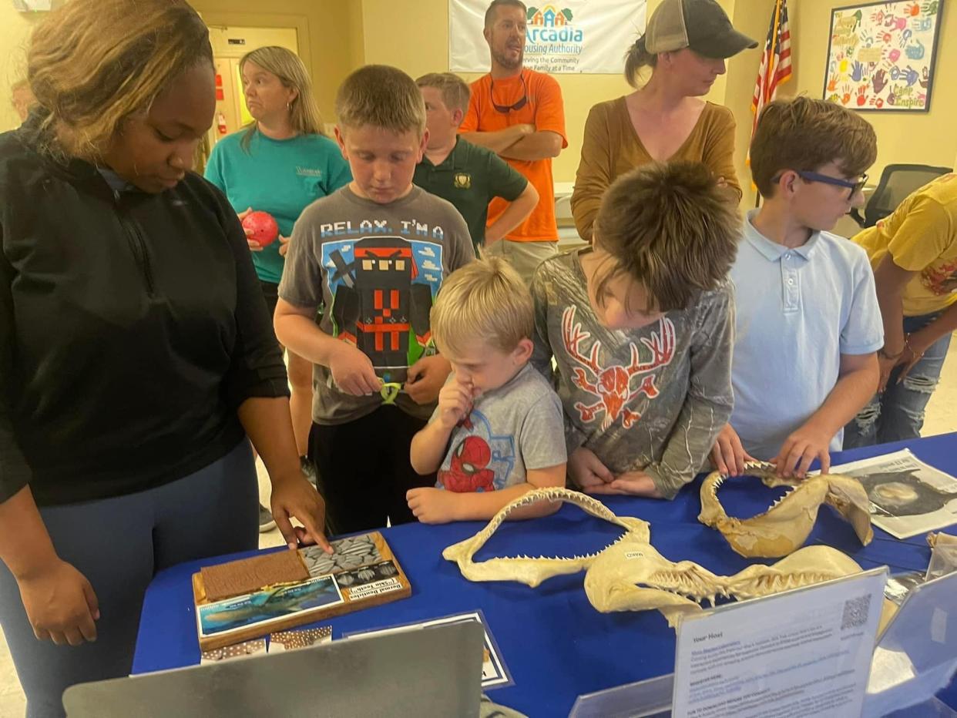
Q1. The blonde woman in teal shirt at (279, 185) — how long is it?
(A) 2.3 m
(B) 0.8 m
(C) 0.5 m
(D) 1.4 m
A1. (D)

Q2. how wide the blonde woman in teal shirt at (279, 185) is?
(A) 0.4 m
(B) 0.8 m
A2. (A)

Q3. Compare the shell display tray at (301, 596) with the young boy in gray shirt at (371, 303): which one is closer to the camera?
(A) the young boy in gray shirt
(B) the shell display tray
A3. (B)

